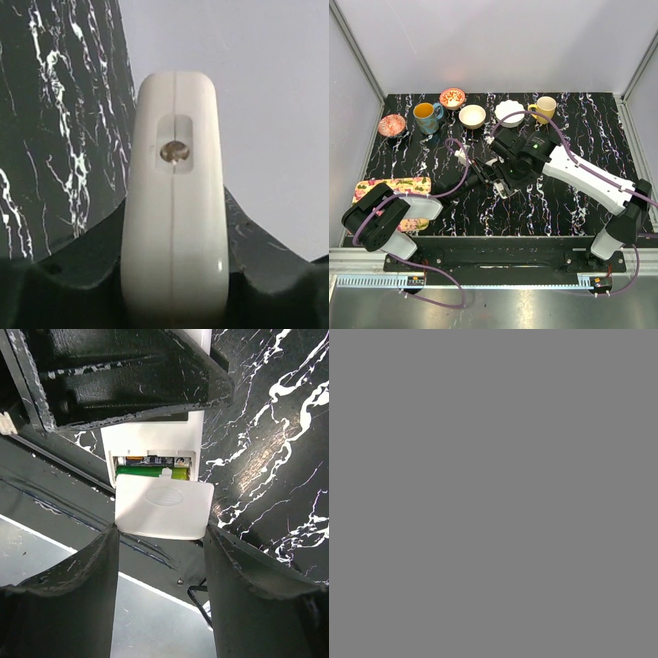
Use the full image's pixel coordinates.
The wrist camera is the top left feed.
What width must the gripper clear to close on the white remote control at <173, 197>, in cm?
1.6

